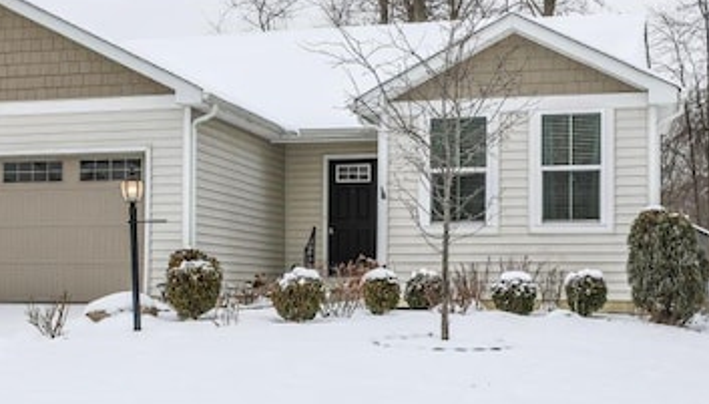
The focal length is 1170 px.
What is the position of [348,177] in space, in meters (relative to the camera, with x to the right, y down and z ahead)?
(-0.09, -0.36, 17.36)

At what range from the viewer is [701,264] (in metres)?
13.1

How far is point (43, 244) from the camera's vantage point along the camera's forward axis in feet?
50.8

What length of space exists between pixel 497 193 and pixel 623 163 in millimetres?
1593

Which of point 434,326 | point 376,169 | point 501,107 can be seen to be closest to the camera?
point 434,326

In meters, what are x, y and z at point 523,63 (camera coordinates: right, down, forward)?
(2.15, -1.77, 14.99)

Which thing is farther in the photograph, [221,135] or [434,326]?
[221,135]

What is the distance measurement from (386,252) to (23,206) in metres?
4.93

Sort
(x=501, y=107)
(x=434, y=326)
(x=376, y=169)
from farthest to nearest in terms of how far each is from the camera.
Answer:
(x=376, y=169) → (x=501, y=107) → (x=434, y=326)

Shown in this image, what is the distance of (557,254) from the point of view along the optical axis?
1483 cm

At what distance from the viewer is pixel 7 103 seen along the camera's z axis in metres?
15.4

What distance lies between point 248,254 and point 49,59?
389 cm

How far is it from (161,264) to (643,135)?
622cm

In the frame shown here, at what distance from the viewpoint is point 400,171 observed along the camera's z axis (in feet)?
50.0

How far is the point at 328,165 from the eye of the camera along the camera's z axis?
1749 centimetres

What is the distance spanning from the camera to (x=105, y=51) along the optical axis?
48.8 ft

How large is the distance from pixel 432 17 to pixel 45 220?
16437 millimetres

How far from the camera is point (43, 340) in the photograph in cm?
1090

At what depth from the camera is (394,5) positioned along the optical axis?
30457mm

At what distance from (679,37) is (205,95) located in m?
24.0

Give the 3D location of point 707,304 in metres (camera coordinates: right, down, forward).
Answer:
(4.15, 1.20, 14.11)

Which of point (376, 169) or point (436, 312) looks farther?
point (376, 169)

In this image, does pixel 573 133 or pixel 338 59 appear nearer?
pixel 573 133
